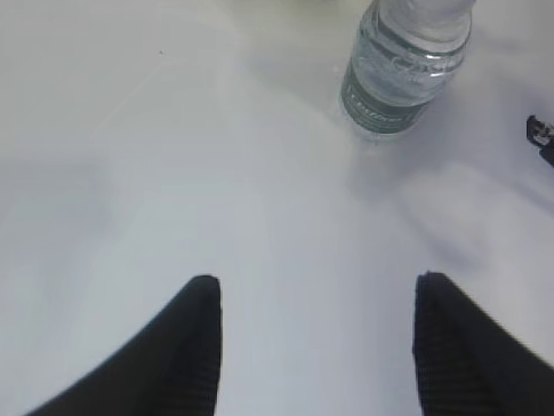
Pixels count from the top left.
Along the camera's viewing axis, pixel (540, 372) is 81 mm out.
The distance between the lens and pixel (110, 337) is 367 mm.
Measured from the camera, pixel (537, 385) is 77 mm away.
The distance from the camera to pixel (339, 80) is 398 mm.
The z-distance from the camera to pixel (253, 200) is 383 mm.
